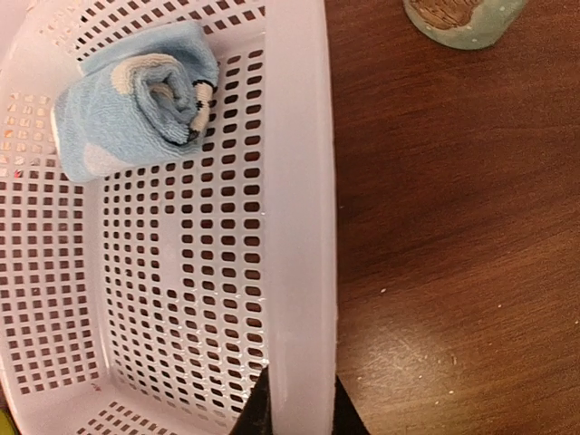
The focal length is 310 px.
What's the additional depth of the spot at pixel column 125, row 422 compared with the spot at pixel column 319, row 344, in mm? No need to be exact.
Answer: 109 millimeters
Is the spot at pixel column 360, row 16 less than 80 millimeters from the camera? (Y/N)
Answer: N
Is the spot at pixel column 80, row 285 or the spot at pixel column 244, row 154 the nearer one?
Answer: the spot at pixel column 244, row 154
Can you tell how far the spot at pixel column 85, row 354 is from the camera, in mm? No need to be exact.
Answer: 200 millimeters
